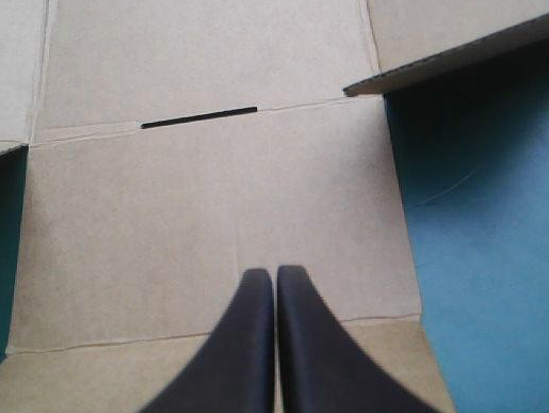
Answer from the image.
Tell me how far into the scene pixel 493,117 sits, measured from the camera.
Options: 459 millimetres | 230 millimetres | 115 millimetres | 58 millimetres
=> 230 millimetres
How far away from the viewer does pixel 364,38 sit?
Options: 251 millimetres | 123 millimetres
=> 251 millimetres
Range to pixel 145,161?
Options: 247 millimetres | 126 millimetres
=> 247 millimetres
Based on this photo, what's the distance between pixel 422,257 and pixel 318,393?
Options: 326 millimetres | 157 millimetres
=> 157 millimetres
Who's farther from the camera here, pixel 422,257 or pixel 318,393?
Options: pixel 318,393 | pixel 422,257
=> pixel 422,257
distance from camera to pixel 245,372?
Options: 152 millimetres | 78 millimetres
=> 78 millimetres
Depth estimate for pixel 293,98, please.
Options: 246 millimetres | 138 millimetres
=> 246 millimetres
